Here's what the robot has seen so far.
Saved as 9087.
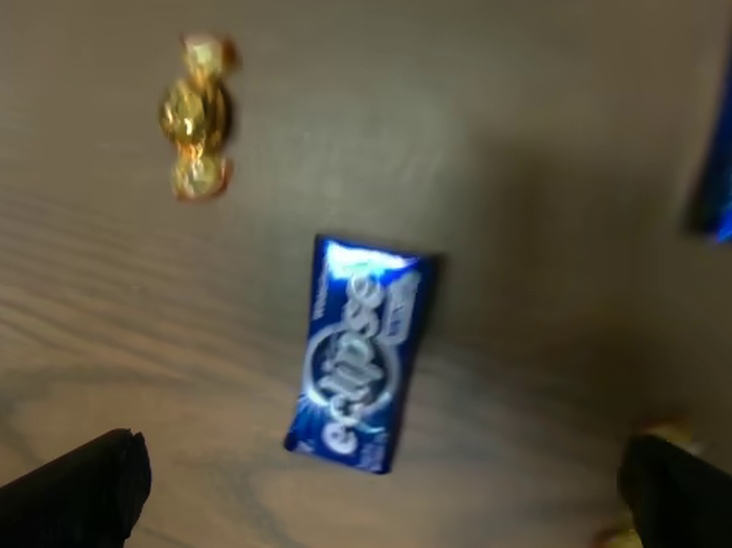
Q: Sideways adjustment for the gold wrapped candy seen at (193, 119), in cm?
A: 8.5 cm left
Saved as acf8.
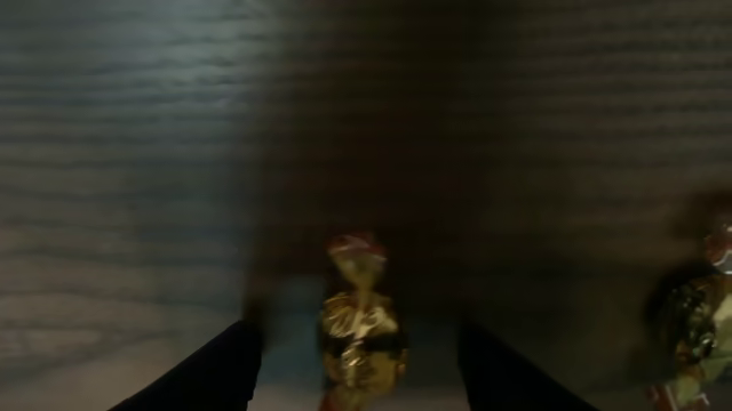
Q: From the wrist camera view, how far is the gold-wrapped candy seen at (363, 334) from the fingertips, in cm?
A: 1.7 cm
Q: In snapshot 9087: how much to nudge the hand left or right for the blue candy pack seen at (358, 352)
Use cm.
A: 1.8 cm left
